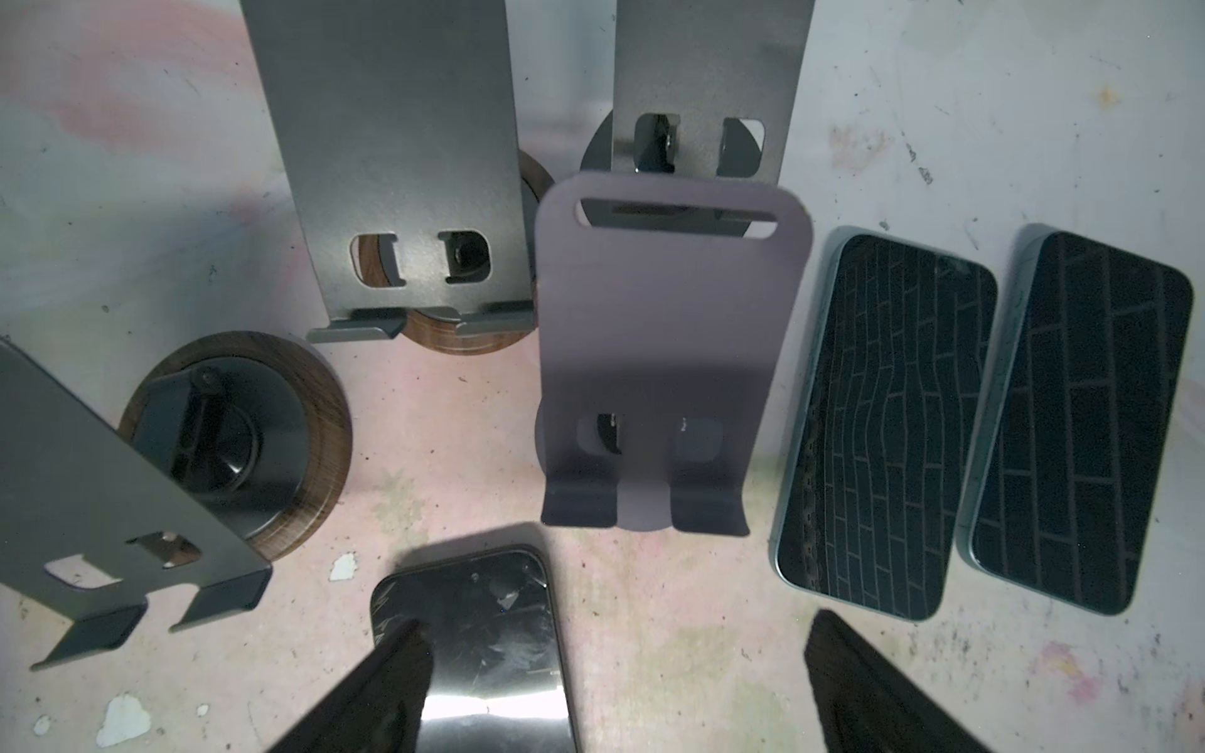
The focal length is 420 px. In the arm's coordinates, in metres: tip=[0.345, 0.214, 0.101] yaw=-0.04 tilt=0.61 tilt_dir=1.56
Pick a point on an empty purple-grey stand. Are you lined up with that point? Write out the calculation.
Empty purple-grey stand: at (658, 339)
Spot straight below the gripper: (611, 550)
Error right in the picture ≈ 0.013 m
Error up in the picture ≈ 0.063 m
Picture right, in the arm's axes = (cos(yaw), sin(yaw)) = (cos(-0.04), sin(-0.04)) = (0.999, -0.040)
Picture up, in the arm's axes = (-sin(yaw), cos(yaw)) = (0.040, 0.999)
Move = error right × picture right + error up × picture up = 0.013 × (0.999, -0.040) + 0.063 × (0.040, 0.999) = (0.016, 0.062) m
New position = tip + move = (0.345, 0.214) + (0.016, 0.062) = (0.361, 0.276) m
Distance to move = √(0.016² + 0.062²) = 0.064 m
Lined up (within 0.02 m)? 0.064 ≥ 0.02, so no
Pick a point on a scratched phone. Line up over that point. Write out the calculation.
Scratched phone: at (482, 626)
Spot straight below the gripper: (611, 550)
Error right in the picture ≈ -0.052 m
Error up in the picture ≈ -0.025 m
Picture right, in the arm's axes = (cos(yaw), sin(yaw)) = (cos(-0.04), sin(-0.04)) = (0.999, -0.040)
Picture up, in the arm's axes = (-sin(yaw), cos(yaw)) = (0.040, 0.999)
Move = error right × picture right + error up × picture up = -0.052 × (0.999, -0.040) + (-0.025) × (0.040, 0.999) = (-0.053, -0.023) m
New position = tip + move = (0.345, 0.214) + (-0.053, -0.023) = (0.292, 0.191) m
Distance to move = √((-0.053)² + (-0.023)²) = 0.058 m
Lined up to begin with (within 0.02 m)? 0.058 ≥ 0.02, so no
